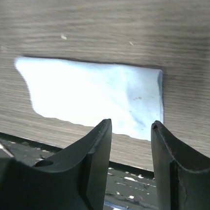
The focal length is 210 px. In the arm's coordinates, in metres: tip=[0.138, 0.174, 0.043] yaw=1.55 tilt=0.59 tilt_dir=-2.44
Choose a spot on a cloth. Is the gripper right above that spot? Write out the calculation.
Cloth: at (91, 94)
Spot straight below the gripper: (145, 107)
Gap right in the image ≈ -0.051 m
Gap up in the image ≈ 0.003 m
Image right, in the arm's axes = (cos(yaw), sin(yaw)) = (cos(1.55), sin(1.55)) = (0.021, 1.000)
Image up, in the arm's axes = (-sin(yaw), cos(yaw)) = (-1.000, 0.021)
Move = gap right · image right + gap up · image up = -0.051 · (0.021, 1.000) + 0.003 · (-1.000, 0.021) = (-0.004, -0.051) m
Goal = tip + move = (0.138, 0.174) + (-0.004, -0.051) = (0.134, 0.123) m
Length of the move = √((-0.004)² + (-0.051)²) = 0.051 m
Lined up (within 0.02 m)? 0.051 ≥ 0.02, so no
